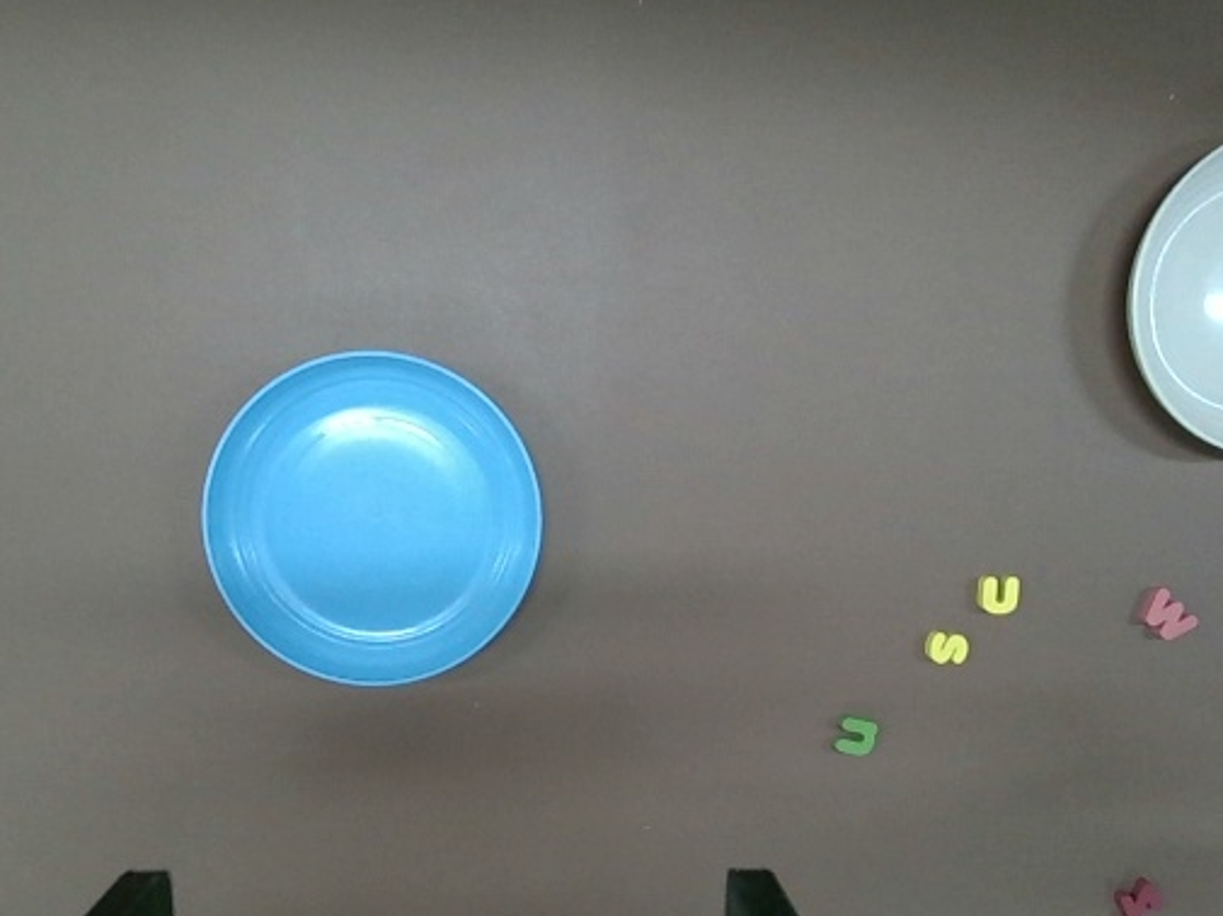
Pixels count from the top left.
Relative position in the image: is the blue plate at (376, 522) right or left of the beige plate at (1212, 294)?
left

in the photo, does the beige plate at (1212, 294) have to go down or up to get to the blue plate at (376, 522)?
down

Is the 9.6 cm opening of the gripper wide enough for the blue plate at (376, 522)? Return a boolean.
false

